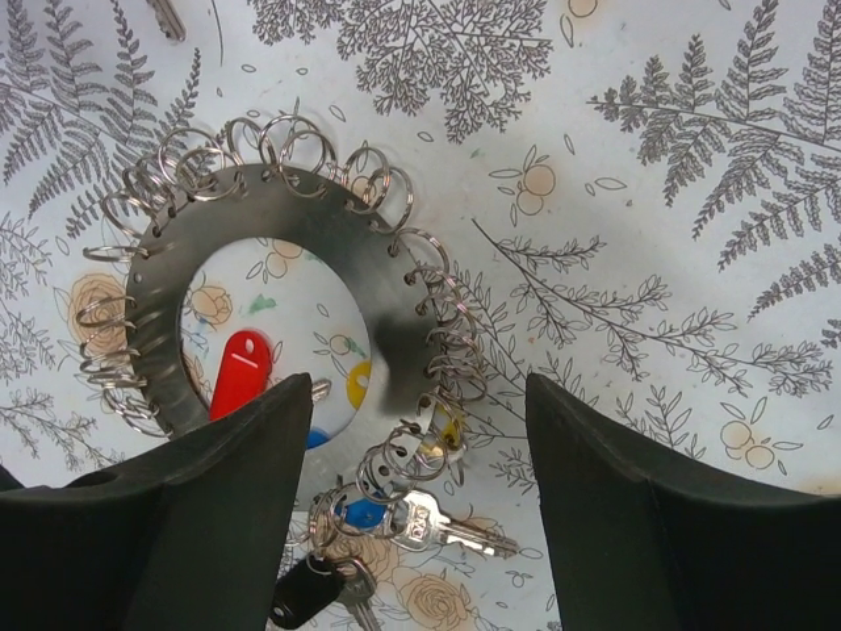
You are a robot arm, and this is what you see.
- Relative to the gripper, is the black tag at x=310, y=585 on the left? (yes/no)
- Yes
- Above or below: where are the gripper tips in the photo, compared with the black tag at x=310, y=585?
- Above
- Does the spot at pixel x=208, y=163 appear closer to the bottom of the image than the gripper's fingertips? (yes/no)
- No
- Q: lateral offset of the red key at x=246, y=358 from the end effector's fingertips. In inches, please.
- 2.7in left
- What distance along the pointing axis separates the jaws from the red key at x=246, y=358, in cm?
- About 4.0cm
